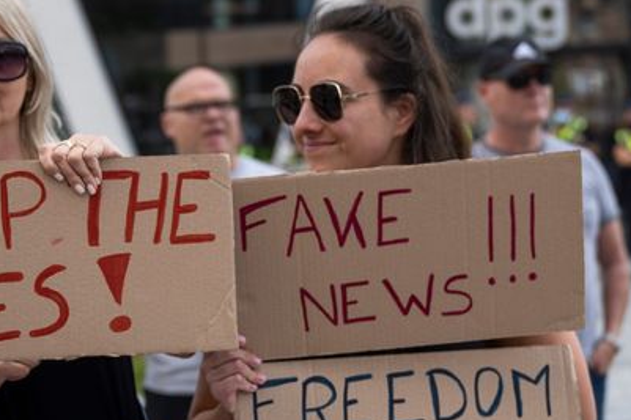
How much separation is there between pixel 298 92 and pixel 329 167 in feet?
0.47

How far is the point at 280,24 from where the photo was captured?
1717cm

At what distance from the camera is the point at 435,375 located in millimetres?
2261

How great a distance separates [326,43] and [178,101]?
2.94 m

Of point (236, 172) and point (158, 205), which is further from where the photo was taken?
point (236, 172)

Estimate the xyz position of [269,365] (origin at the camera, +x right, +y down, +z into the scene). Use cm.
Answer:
(-7, 25, 224)

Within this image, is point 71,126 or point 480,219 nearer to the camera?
point 480,219

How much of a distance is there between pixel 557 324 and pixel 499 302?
0.33 ft

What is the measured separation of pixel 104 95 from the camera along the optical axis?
16.9 metres

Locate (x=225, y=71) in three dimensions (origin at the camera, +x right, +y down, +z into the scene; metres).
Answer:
(-1.09, -1.68, 17.19)

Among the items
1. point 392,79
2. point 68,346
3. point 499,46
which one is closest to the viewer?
point 68,346

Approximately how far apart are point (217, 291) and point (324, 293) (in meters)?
0.21

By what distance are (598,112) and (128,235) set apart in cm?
1521

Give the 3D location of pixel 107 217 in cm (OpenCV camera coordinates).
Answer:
(-31, 1, 210)

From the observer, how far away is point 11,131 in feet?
8.25

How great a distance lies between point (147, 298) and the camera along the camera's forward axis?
2104mm

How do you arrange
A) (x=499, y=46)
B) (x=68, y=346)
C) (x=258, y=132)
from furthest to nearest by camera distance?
(x=258, y=132)
(x=499, y=46)
(x=68, y=346)

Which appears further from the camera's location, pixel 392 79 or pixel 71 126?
pixel 71 126

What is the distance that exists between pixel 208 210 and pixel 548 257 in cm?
56

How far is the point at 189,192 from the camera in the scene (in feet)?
6.93

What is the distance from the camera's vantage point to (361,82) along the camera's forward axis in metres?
2.47

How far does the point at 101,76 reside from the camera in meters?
17.0

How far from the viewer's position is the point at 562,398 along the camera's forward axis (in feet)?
7.51
